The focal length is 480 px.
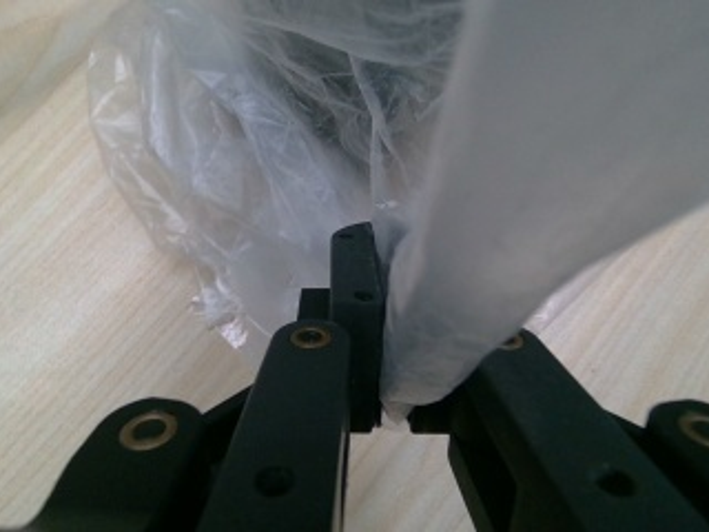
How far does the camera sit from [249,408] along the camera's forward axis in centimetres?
6.1

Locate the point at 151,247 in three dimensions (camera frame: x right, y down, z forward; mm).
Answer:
(-57, -5, 133)

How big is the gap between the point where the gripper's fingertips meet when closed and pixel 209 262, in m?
0.046

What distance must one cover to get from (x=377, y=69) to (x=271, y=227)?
5.7 centimetres

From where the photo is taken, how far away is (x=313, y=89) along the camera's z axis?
0.136 meters

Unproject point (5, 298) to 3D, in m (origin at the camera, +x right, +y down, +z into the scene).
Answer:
(-0.093, 0.009, 0.126)

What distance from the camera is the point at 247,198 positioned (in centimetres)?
12.6

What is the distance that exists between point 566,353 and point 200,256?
0.106m

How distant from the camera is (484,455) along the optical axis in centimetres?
7.3

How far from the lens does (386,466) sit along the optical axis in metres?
0.128

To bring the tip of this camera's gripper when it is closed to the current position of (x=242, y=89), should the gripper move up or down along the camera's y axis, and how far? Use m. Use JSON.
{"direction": "up", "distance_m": 0.052}

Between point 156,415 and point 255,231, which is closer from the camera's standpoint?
point 156,415

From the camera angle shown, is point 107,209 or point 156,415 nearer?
point 156,415

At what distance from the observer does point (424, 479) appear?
5.03 inches

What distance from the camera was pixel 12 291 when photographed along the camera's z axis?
12.6 cm

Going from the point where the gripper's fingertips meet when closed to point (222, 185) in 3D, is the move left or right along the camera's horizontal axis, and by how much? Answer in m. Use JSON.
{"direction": "left", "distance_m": 0.043}

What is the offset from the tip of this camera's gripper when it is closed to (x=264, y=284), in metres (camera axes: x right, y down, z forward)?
(-0.030, 0.003, 0.009)

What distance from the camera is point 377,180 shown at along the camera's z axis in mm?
129

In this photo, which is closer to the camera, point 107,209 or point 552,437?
point 552,437

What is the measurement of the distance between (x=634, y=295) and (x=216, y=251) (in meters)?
0.124

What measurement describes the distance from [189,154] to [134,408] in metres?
0.083

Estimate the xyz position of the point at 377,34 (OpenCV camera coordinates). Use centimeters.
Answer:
(0.7, -6.8, 14.2)

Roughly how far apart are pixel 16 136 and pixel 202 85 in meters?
0.056

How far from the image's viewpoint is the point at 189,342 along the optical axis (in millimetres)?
129

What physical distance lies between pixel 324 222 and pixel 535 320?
68 millimetres
